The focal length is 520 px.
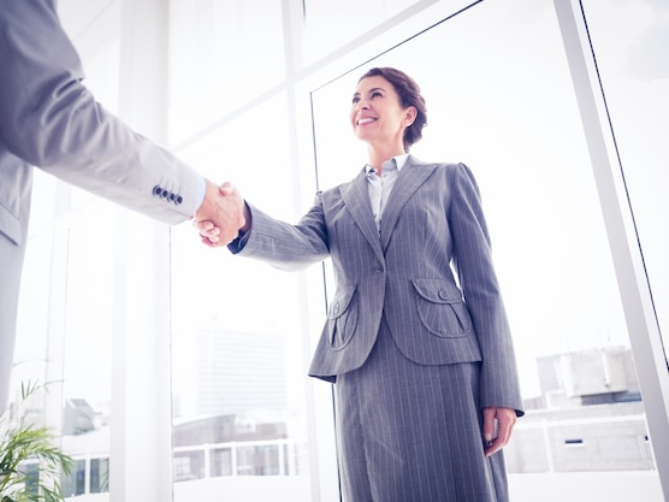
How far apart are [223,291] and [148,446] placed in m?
1.03

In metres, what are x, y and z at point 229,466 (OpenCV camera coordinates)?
(-1.35, 2.77, 6.62)

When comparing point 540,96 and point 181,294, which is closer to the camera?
point 540,96

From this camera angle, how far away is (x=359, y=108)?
5.53ft

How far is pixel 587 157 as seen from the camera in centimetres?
170

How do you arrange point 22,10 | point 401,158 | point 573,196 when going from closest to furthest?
point 22,10
point 401,158
point 573,196

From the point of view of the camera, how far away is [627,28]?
1.76 metres

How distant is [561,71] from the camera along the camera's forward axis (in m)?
2.20

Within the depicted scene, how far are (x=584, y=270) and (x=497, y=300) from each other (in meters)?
0.95

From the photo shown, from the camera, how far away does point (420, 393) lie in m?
1.21

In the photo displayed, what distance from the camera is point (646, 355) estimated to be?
1.45 m

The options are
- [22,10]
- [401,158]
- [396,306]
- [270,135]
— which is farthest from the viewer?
[270,135]

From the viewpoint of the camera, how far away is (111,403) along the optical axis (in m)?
2.95

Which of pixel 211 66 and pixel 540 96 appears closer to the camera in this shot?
pixel 540 96

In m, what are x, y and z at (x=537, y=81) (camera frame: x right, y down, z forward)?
(0.89, -0.75, 2.29)

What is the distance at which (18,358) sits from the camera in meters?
4.61

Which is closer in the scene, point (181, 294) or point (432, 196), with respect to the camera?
point (432, 196)

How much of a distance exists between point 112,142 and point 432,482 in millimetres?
1011

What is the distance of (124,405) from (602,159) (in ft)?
8.63

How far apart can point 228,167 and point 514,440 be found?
5.12 metres

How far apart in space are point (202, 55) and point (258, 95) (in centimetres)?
72

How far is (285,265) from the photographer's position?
156 cm

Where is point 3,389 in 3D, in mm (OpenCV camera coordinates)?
(-547, 228, 844)
